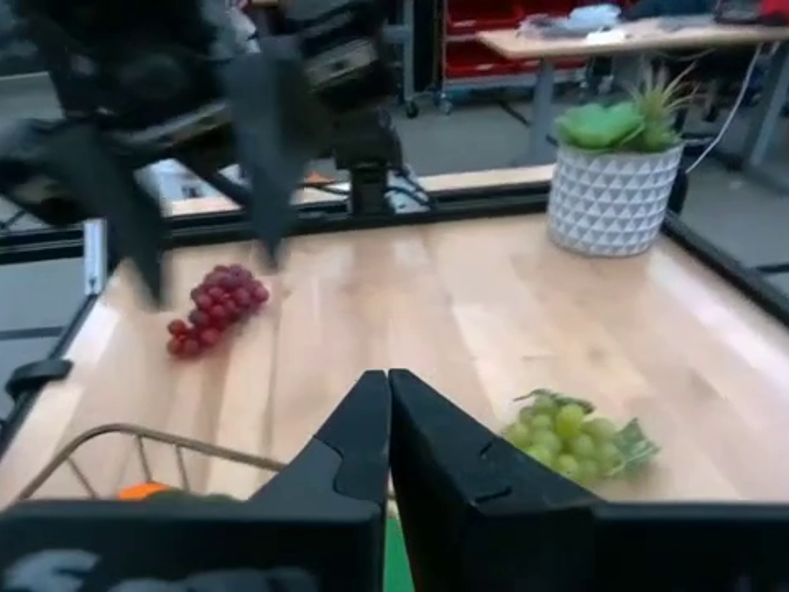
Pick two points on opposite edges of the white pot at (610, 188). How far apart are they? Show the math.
True span ≈ 12.2 cm
Opposite edges: (613, 255), (615, 153)
Span in the image = sqrt((615 - 613)^2 + (255 - 153)^2) = 102 px
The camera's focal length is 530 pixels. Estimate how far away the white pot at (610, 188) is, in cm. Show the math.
Depth = focal length * true span / span in the image = 530 * 12.2 / 102 = 63.4 cm
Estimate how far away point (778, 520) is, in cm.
3.4
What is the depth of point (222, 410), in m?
0.475
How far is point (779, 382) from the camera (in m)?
0.445
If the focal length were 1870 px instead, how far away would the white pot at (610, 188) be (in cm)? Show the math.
Depth = focal length * true span / span in the image = 1870 * 12.2 / 102 = 223.7 cm
